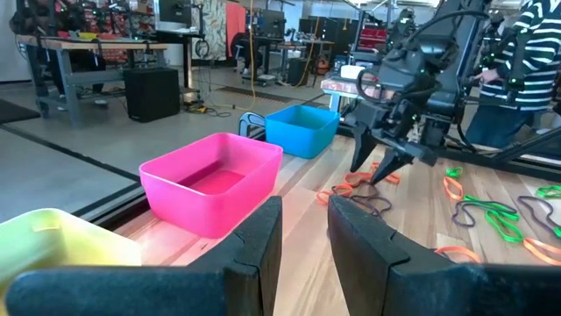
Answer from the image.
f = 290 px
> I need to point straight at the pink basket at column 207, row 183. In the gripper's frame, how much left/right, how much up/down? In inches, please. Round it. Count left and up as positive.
(+5, -5)
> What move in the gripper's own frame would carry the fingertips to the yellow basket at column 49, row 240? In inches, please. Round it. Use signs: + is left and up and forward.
(+9, -4, +5)
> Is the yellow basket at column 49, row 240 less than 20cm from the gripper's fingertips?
No.
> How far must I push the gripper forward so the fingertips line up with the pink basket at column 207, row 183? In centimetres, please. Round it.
32
